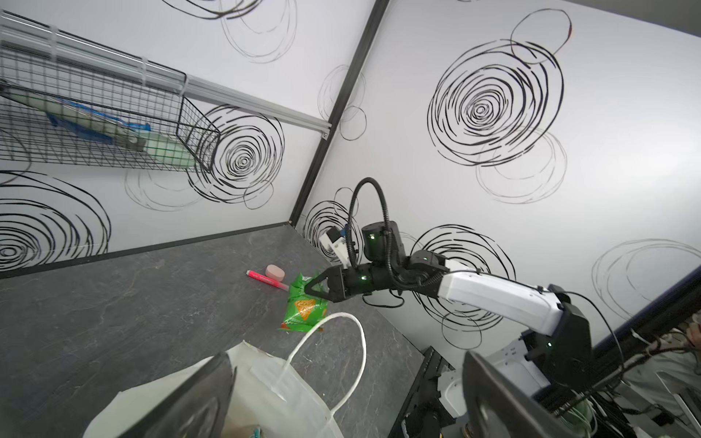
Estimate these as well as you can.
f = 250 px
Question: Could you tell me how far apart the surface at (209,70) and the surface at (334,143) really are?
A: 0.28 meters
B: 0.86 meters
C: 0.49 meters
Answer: C

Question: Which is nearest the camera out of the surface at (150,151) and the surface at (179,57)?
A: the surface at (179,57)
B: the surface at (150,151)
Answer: B

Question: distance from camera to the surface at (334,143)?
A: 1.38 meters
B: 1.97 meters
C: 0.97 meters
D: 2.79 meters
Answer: C

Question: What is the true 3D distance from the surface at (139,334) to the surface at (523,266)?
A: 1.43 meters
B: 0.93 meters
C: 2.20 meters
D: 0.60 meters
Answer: B

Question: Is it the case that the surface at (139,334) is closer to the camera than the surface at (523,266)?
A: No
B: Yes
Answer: B

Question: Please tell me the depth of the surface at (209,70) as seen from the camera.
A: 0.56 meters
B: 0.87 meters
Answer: A

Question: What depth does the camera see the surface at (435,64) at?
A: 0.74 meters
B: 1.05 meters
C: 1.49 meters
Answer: A

